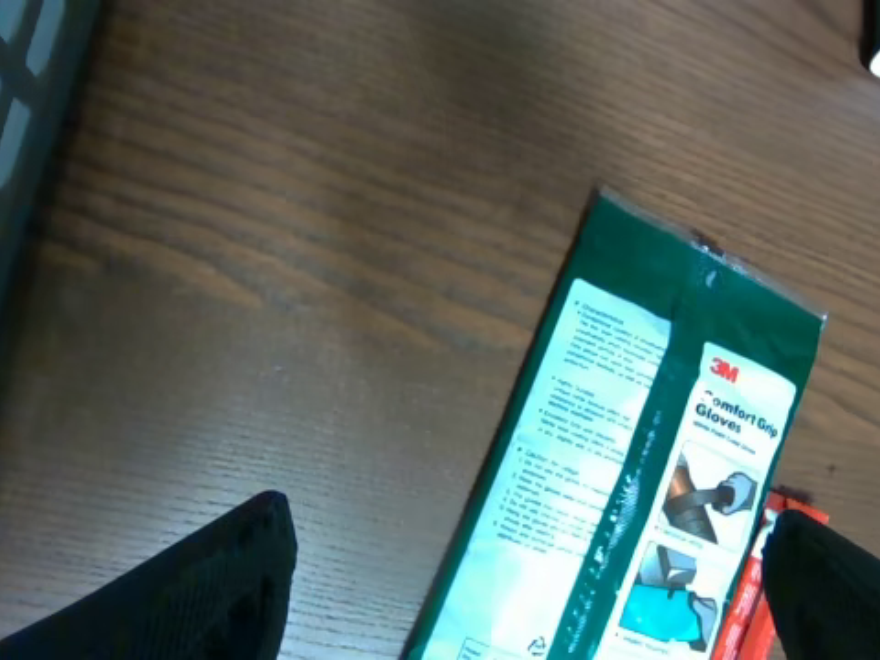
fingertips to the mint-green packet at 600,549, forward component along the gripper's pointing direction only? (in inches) 4.7 inches more.
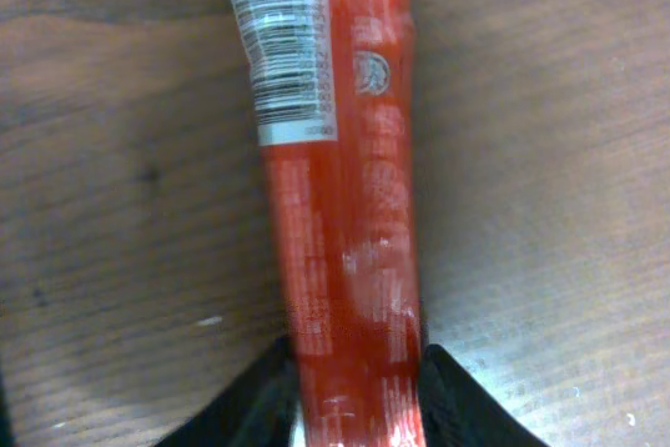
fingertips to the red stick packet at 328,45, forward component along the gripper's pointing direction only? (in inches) 0.3 inches more.
